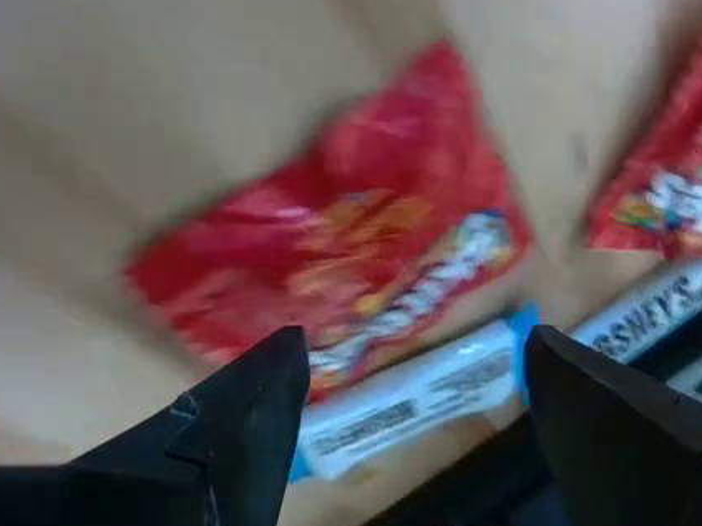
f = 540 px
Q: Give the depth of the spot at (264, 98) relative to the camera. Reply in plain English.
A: Relative to the camera, the spot at (264, 98) sits at a depth of 11.0 cm.
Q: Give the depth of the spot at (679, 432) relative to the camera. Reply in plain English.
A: Relative to the camera, the spot at (679, 432) sits at a depth of 6.3 cm.
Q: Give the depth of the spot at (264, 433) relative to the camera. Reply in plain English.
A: Relative to the camera, the spot at (264, 433) sits at a depth of 7.6 cm.
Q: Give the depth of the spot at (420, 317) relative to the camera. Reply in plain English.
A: Relative to the camera, the spot at (420, 317) sits at a depth of 15.9 cm.
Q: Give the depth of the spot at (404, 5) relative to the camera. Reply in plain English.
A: Relative to the camera, the spot at (404, 5) sits at a depth of 10.9 cm.
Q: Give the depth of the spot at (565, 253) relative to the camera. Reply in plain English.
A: Relative to the camera, the spot at (565, 253) sits at a depth of 16.6 cm.
